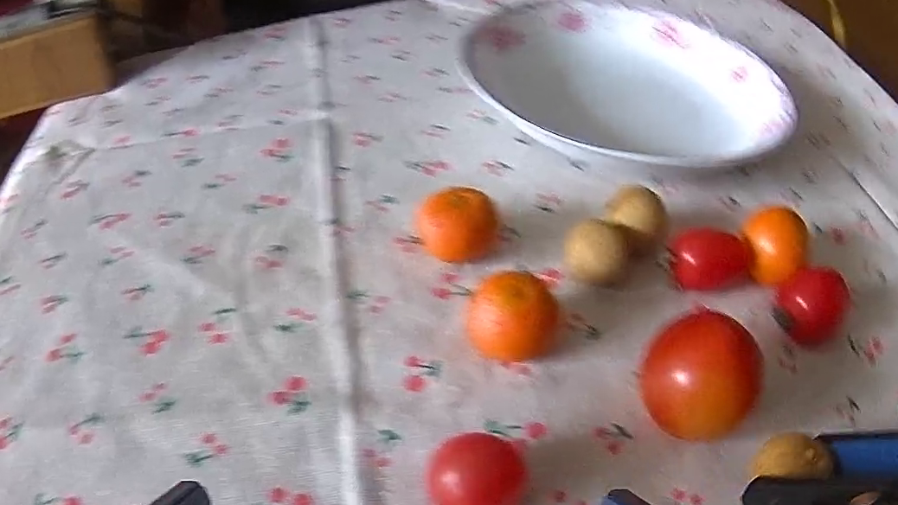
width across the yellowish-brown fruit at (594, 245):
26 mm
